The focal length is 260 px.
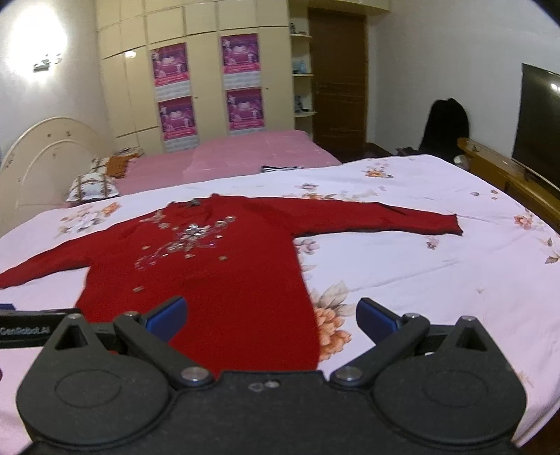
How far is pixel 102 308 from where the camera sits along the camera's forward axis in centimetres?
35.7

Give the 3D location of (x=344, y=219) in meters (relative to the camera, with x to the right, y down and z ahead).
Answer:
(0.144, -0.039, 0.521)

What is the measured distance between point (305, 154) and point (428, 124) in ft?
4.878

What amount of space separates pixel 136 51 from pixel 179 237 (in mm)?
2685

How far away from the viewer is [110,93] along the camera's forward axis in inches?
81.96

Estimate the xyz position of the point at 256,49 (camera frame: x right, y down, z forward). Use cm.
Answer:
(-18.7, -194.8, 217.3)

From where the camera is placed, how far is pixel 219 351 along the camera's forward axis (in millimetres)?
287

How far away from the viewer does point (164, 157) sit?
209.0 centimetres

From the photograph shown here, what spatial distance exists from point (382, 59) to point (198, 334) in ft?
11.980

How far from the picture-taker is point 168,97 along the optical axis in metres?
2.296

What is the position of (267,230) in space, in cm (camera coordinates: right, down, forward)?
(-1.3, -1.4, 49.7)

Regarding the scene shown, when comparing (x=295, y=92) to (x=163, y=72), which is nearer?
(x=163, y=72)

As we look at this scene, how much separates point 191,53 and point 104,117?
3.713ft

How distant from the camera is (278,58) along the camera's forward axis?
2272mm

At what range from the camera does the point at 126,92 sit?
2138mm

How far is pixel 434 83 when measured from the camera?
190.7 centimetres

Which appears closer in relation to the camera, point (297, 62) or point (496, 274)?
point (496, 274)

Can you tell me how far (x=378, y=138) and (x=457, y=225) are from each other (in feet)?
10.894

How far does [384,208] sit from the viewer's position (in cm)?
55.8

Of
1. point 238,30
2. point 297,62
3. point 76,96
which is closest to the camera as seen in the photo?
point 76,96

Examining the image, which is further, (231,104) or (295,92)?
(295,92)

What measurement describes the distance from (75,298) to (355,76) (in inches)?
145.32

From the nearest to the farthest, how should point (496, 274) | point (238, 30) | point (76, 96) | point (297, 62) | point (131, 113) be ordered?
point (496, 274)
point (76, 96)
point (238, 30)
point (131, 113)
point (297, 62)
